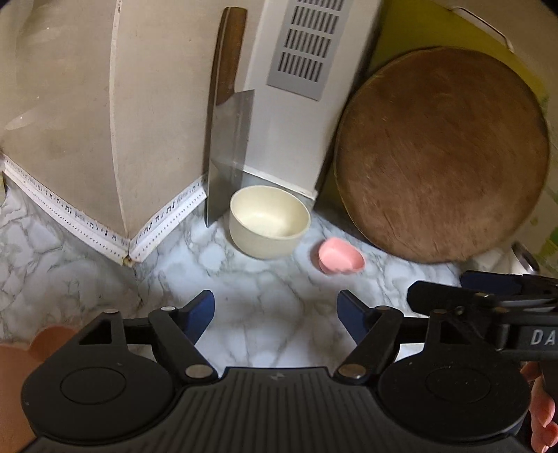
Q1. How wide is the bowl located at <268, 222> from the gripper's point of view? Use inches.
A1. 4 in

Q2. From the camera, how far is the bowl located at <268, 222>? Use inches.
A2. 17 in

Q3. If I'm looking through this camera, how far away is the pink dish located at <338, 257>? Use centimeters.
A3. 39 cm

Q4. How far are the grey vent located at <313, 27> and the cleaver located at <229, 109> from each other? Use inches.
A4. 6 in

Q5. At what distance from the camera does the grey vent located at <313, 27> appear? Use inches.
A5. 10 in

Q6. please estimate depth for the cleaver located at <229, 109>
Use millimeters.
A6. 292 mm

